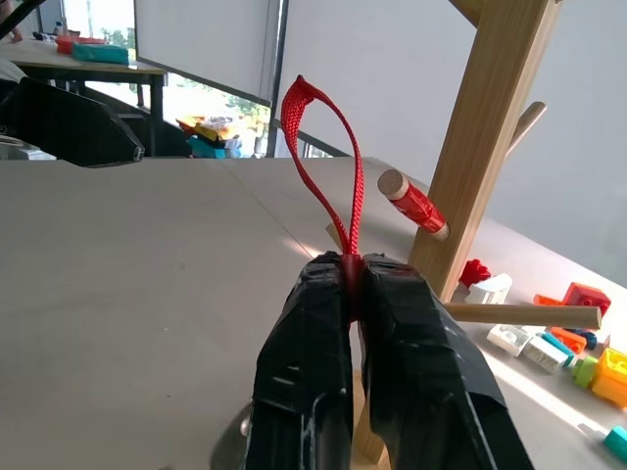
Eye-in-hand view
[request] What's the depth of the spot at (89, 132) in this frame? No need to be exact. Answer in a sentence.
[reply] The spot at (89, 132) has a depth from the camera of 163 mm.
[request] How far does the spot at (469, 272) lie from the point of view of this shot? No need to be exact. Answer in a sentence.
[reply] The z-distance from the camera to the spot at (469, 272) is 457 mm.
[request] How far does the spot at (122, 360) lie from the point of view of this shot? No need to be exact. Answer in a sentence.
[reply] The range from the camera to the spot at (122, 360) is 283 mm.
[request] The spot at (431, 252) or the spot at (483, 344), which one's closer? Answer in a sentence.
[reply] Between the spot at (483, 344) and the spot at (431, 252), the lens is nearest to the spot at (431, 252).
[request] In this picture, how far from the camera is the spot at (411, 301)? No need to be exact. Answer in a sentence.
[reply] The depth of the spot at (411, 301) is 72 mm.
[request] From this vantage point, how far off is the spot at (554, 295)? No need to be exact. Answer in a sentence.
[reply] The camera is separated from the spot at (554, 295) by 482 mm.
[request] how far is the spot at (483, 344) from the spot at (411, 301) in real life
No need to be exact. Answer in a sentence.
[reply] distance from the spot at (411, 301) to the spot at (483, 344) is roughly 345 mm
